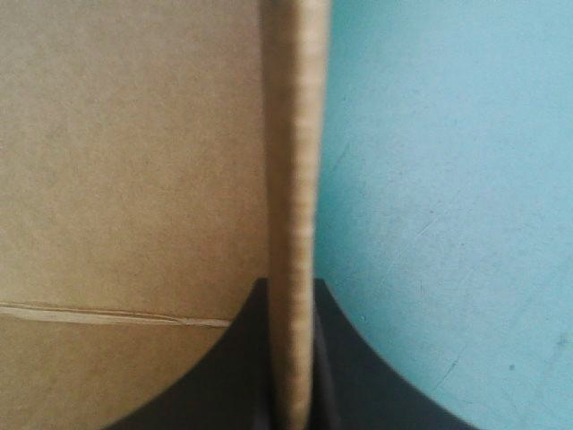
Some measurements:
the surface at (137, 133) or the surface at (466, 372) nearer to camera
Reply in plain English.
That's the surface at (137, 133).
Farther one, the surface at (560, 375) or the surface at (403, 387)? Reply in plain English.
The surface at (560, 375) lies farther out.
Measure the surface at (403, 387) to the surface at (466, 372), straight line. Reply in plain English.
It comes to 10.8 inches.
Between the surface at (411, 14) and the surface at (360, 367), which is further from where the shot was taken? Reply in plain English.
The surface at (411, 14) is more distant.
